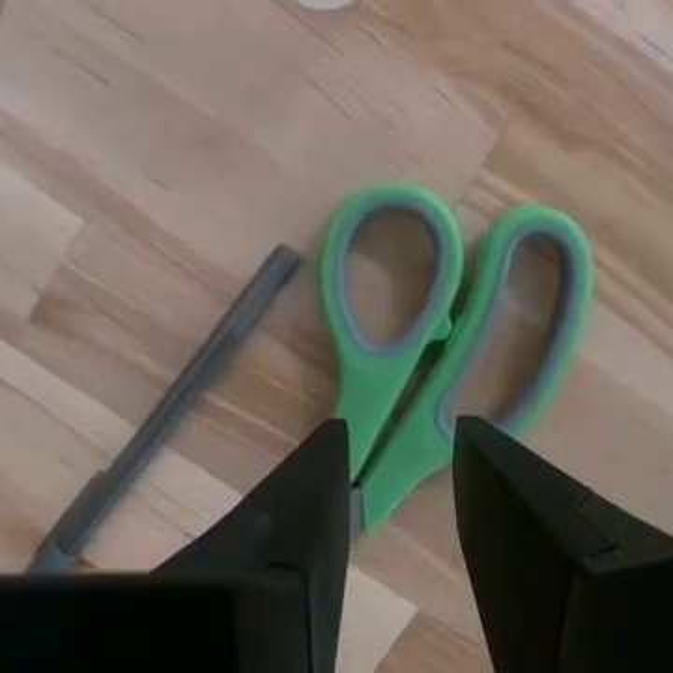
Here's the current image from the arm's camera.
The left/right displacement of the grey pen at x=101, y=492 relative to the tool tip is 8 centimetres to the left.
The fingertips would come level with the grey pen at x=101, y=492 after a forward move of 6 centimetres.
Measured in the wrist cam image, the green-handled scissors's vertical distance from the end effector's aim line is 4 centimetres down.
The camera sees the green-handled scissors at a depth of 17 centimetres.
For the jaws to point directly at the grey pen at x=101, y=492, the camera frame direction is down.
